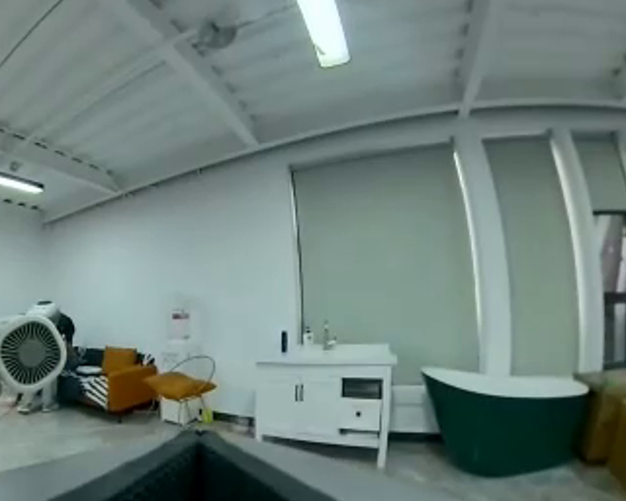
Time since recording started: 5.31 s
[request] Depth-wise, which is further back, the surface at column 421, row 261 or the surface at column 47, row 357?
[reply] The surface at column 421, row 261
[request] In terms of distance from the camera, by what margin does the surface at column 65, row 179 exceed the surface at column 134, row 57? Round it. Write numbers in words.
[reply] One hundred nineteen centimetres
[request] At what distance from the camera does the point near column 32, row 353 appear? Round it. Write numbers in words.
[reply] Sixteen centimetres
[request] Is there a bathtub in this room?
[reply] Yes, there is a bathtub on the right side.
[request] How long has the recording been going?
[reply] The recording has been going for 5.31 s.
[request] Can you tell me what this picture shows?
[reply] It shows a large white room with a green bathtub, a white sink cabinet, an orange and dark seating area, and a big round fan-like object on the left.
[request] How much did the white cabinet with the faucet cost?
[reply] I can't tell from a photo.
